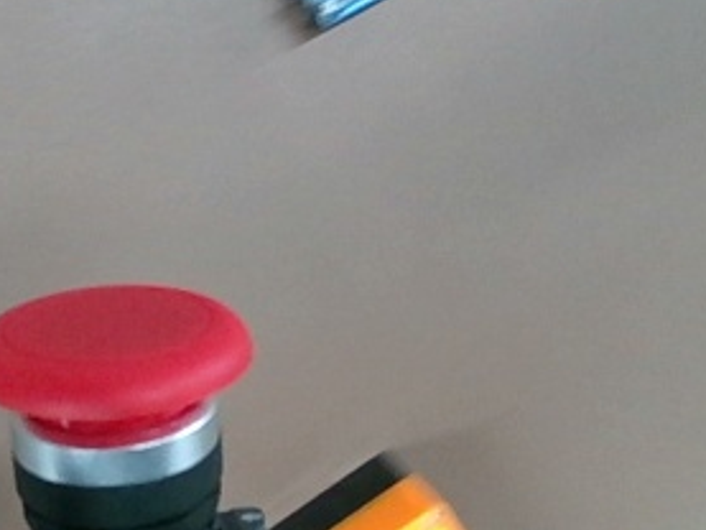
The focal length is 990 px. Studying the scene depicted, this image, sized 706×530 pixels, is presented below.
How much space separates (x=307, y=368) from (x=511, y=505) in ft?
0.43

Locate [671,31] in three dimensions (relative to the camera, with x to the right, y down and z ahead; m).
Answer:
(0.145, -0.108, 0.482)

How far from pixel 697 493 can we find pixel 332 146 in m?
0.27

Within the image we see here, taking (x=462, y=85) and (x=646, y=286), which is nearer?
(x=462, y=85)

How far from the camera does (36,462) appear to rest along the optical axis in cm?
12.3

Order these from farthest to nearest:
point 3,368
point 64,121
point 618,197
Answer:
point 618,197 > point 64,121 > point 3,368

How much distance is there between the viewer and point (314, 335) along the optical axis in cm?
45.5

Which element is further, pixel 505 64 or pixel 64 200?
pixel 505 64

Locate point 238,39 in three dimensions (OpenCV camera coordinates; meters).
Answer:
(-0.049, -0.096, 0.418)

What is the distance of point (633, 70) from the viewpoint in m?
0.48

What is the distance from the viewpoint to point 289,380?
1.492 ft

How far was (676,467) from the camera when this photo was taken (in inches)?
20.86

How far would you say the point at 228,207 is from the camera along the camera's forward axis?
0.43m

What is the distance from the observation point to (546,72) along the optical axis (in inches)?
18.35

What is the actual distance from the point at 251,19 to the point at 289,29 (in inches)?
0.68

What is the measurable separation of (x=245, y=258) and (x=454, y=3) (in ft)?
0.48

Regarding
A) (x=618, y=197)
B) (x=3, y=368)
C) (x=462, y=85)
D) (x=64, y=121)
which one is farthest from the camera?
(x=618, y=197)

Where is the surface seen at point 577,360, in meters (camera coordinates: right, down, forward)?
(0.106, 0.046, 0.500)

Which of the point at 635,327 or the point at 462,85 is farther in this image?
the point at 635,327

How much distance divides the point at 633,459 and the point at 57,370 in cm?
44.4

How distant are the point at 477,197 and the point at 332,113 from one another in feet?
0.26

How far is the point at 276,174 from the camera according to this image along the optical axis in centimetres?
43.5

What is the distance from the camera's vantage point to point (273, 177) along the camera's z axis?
1.425 ft
